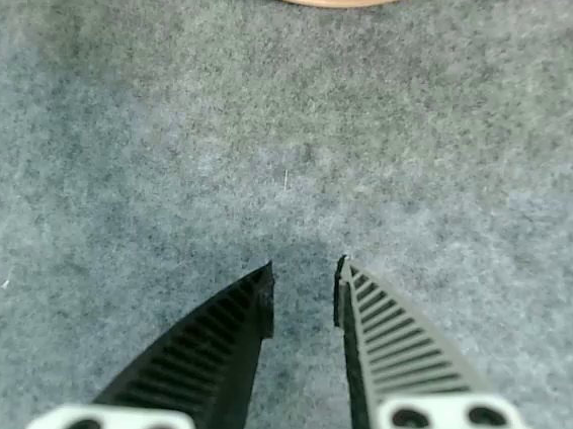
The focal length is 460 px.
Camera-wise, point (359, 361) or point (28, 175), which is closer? Should be point (359, 361).
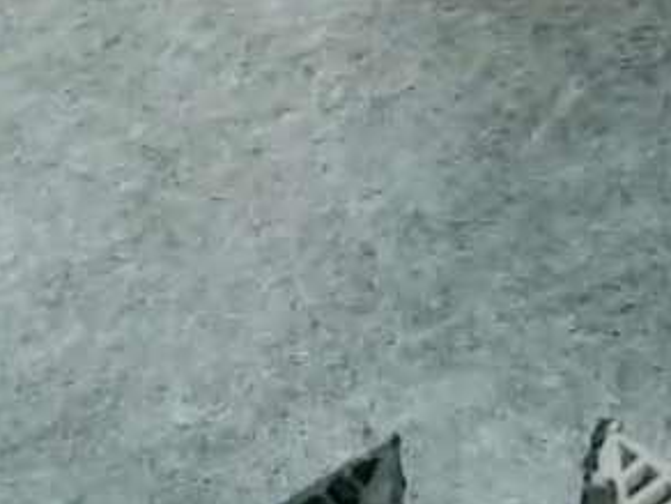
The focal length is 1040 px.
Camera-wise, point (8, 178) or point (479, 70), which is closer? Should be point (479, 70).
